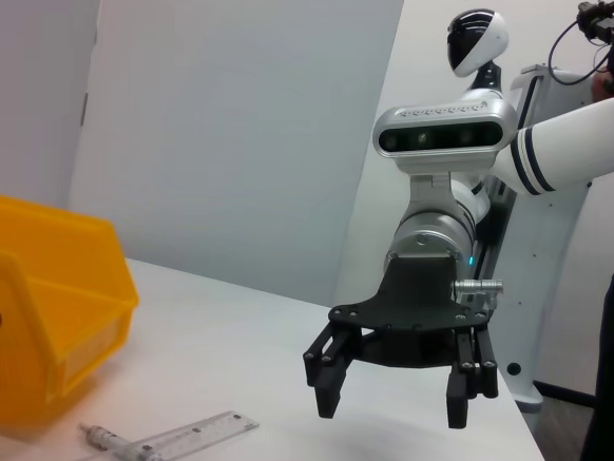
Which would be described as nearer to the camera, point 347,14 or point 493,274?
point 347,14

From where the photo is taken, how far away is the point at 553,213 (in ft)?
6.65

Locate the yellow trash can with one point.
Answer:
(45,296)

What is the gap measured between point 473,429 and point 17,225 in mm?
430

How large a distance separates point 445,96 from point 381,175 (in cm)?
39.8

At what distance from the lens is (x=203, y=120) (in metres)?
0.90

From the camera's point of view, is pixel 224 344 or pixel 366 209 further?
pixel 366 209

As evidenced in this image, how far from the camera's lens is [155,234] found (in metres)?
0.93

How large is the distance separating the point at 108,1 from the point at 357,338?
2.140 feet

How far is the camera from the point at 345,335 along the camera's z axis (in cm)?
40.9

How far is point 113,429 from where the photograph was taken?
17.70 inches

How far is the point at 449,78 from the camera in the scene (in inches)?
100.59

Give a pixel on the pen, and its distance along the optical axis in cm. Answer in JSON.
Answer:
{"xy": [142, 455], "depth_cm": 40.8}

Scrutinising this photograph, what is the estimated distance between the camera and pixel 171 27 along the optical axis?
87.1cm

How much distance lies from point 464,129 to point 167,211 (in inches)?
23.50

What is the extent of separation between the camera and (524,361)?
2.13 meters

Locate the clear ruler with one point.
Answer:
(183, 440)

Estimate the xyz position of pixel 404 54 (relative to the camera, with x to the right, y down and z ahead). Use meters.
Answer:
(0.383, -0.694, 2.546)

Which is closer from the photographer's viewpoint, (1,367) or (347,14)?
(1,367)

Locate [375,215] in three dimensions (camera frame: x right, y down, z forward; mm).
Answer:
(279, -61, 2637)
